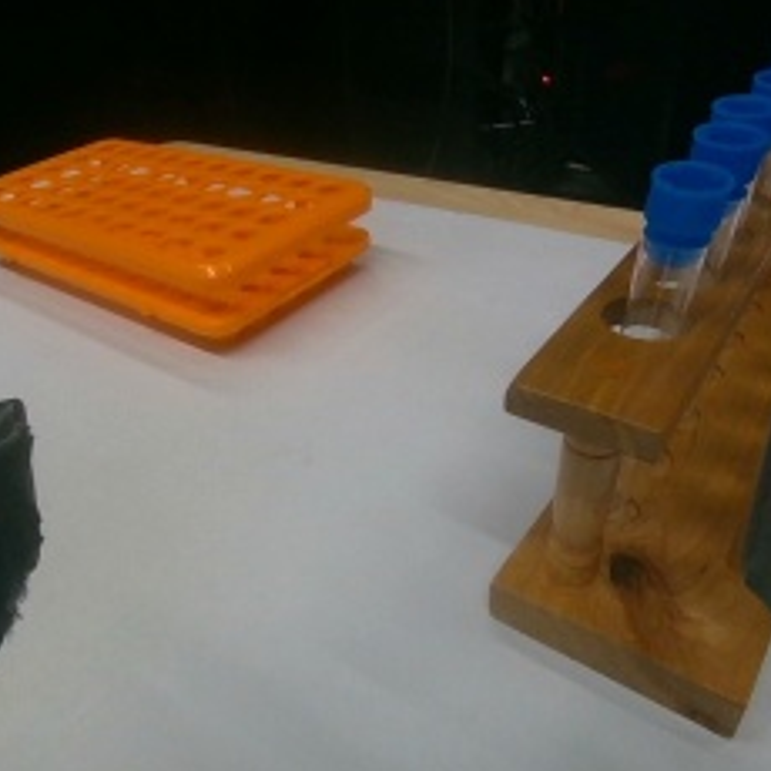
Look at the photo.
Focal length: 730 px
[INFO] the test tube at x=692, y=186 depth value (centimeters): 16
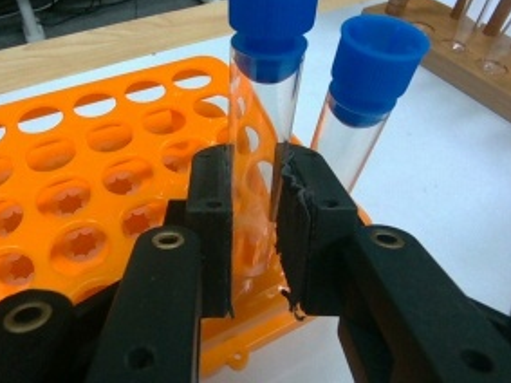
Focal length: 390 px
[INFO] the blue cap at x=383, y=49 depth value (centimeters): 7
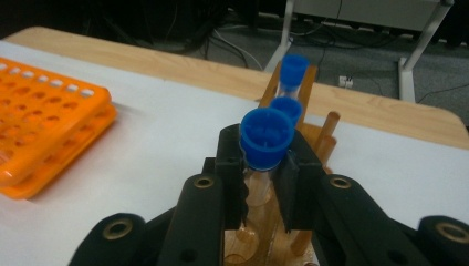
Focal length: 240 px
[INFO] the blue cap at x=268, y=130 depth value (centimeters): 9
